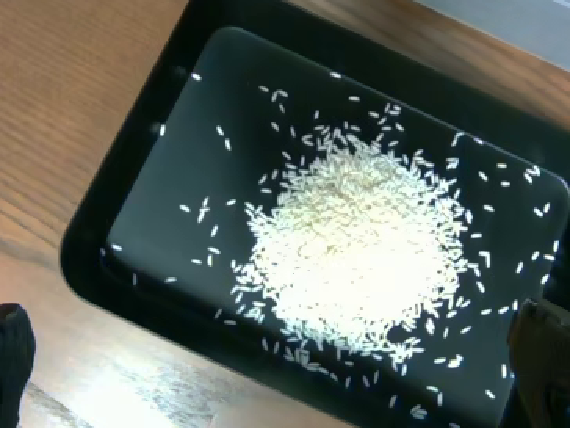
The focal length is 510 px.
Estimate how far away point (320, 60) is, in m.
0.314
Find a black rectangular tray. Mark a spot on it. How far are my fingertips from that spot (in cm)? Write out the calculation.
Where the fingertips would meet: at (268, 328), depth ≈ 9.5 cm
Black rectangular tray: at (249, 43), depth ≈ 31.6 cm
Ahead = object depth − fingertip depth = 31.6 − 9.5 = 22.1 cm
Right of the fingertips ≈ -1.4 cm
Down from the fingertips ≈ -9.9 cm
Total distance = √(ahead² + right² + down²) = √(22.1² + (-1.4)² + (-9.9)²) = 24.3 cm
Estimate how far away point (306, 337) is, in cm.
28.7
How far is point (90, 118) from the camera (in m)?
0.303
